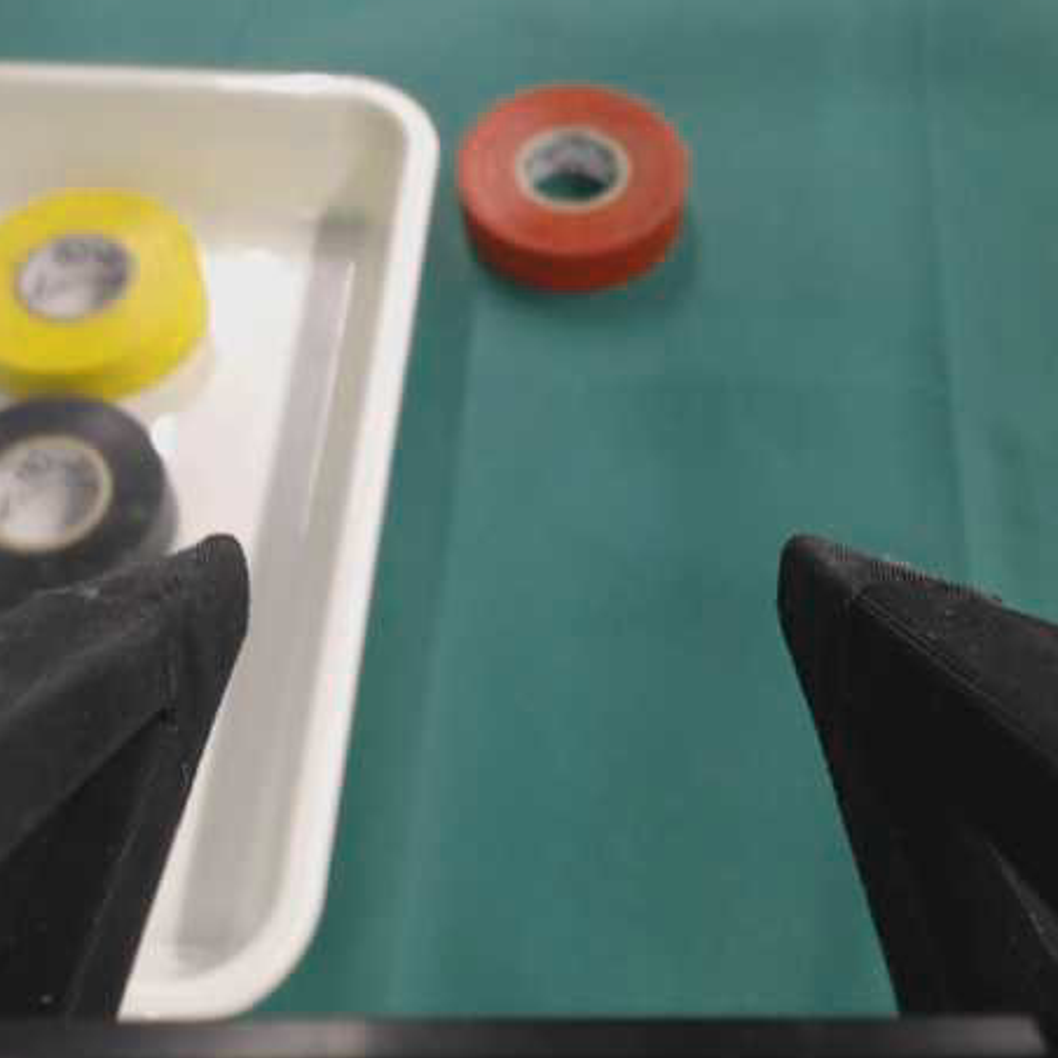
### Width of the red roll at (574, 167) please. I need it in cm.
~7.2 centimetres

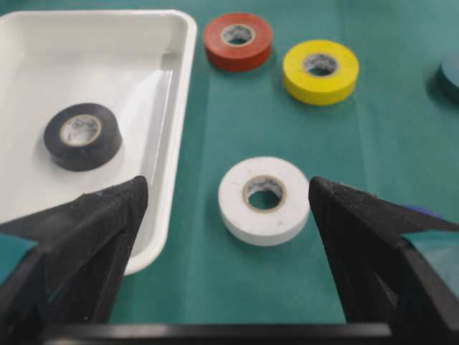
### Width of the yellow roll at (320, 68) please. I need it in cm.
~7.3 centimetres

